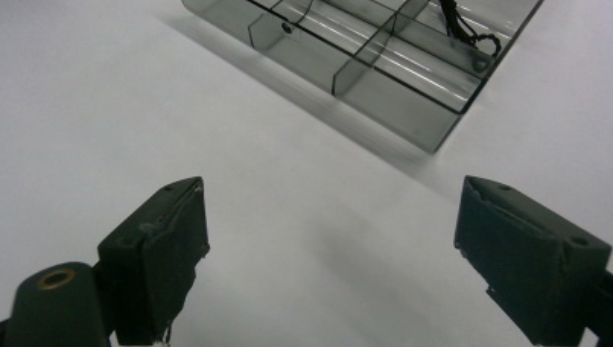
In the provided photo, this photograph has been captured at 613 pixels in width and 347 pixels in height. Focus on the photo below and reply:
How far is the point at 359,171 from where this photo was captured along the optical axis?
17.1cm

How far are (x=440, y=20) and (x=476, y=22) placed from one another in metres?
0.025

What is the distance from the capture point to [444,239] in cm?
15.5

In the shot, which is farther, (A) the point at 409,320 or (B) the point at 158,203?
(A) the point at 409,320

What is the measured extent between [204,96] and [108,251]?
146 millimetres

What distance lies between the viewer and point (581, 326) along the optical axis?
0.220ft

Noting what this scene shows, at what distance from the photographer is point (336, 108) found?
0.188 meters

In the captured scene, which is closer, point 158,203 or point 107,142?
point 158,203

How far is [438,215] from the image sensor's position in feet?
0.528

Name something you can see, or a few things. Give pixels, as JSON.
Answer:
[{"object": "clear divided box", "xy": [377, 63]}]

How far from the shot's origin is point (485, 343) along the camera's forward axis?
0.137 meters

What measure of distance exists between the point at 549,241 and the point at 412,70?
151mm

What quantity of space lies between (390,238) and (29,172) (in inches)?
7.52

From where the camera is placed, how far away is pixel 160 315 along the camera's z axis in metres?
0.069

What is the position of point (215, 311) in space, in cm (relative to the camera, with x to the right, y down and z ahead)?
(-4.0, 6.0, 14.3)

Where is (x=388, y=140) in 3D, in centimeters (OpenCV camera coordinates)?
(4.4, -1.8, 17.9)

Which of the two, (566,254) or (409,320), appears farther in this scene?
(409,320)

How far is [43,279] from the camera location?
2.40 inches
